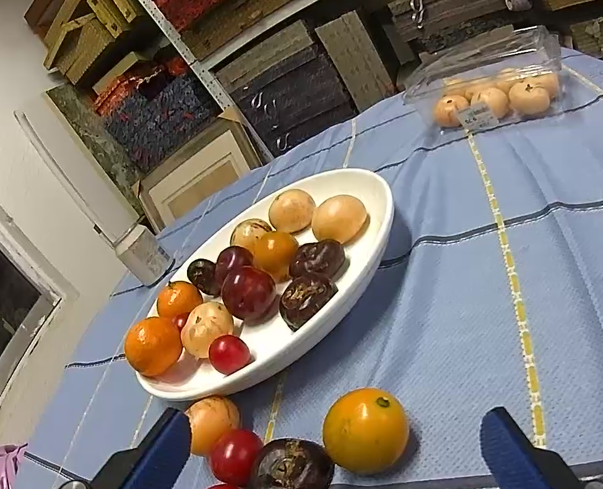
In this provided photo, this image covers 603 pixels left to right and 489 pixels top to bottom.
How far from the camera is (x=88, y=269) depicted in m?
1.446

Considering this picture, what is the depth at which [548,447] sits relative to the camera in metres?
0.111

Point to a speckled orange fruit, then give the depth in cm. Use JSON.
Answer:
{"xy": [212, 422], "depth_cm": 19.6}

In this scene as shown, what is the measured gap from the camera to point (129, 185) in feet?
5.597

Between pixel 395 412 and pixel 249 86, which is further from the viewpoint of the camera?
pixel 249 86

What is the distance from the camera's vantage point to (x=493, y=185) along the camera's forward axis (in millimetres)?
267

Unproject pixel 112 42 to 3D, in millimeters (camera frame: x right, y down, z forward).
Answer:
(-847, -934, 1379)

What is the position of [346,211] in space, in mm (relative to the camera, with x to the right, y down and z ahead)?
(34, -26, 293)

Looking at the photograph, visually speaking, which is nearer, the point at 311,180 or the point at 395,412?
the point at 395,412

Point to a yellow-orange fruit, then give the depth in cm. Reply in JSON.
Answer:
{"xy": [365, 429], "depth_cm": 13.6}

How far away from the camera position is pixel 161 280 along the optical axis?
0.558 meters

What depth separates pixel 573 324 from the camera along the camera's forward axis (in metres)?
0.145

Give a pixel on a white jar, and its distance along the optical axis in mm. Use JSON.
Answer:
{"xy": [142, 252], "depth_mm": 543}

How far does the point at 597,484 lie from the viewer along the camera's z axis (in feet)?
0.170

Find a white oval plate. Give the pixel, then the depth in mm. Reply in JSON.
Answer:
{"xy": [371, 193], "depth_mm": 310}

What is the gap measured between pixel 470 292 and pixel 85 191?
5.613ft

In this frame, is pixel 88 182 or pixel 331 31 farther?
pixel 88 182

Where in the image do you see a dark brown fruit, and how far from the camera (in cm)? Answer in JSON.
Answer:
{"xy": [289, 479], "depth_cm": 14.9}

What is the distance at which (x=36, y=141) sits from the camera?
1335mm

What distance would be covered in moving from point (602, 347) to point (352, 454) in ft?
0.402

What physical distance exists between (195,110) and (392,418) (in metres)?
1.599

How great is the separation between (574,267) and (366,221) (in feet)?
0.559
